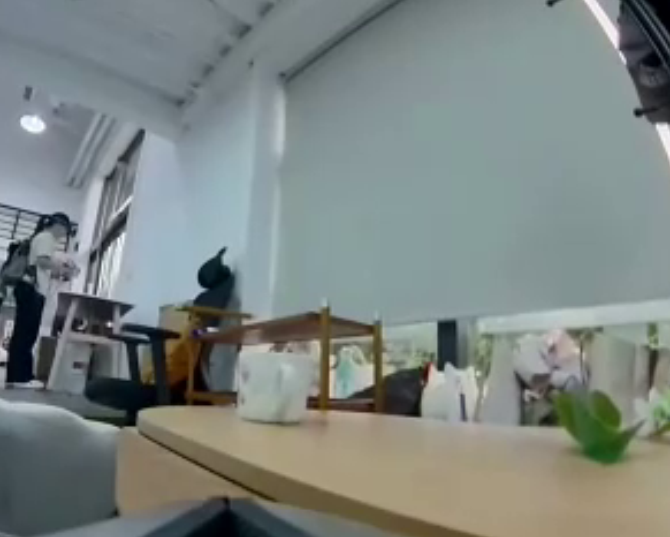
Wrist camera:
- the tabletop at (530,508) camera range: 0.139 metres.
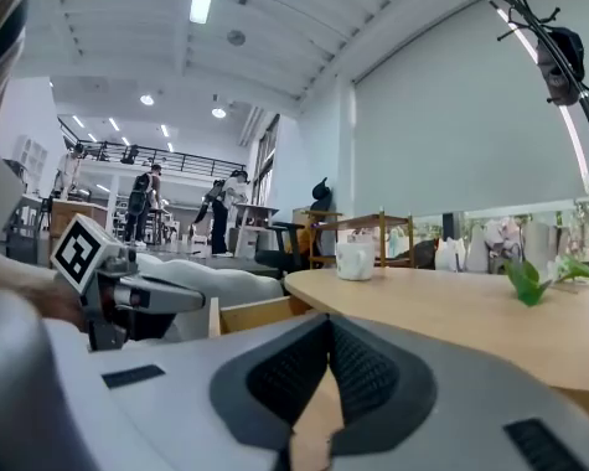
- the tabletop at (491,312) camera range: 0.151 metres.
